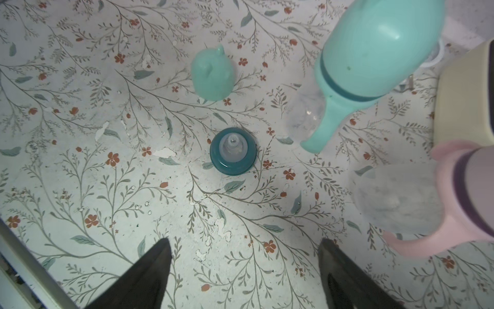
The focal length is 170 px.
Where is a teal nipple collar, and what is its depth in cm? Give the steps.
Position in the image: (232, 150)
Edge pixels: (211, 143), (254, 159)
Span in pixels = sqrt((254 - 211)^2 + (159 - 143)^2) = 46 px
True span: about 6.5 cm
Distance from the camera = focal length * true span / span in pixels = 170 * 6.5 / 46 = 24.0 cm
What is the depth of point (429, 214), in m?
0.159
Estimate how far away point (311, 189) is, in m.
0.255
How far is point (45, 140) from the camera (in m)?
0.247
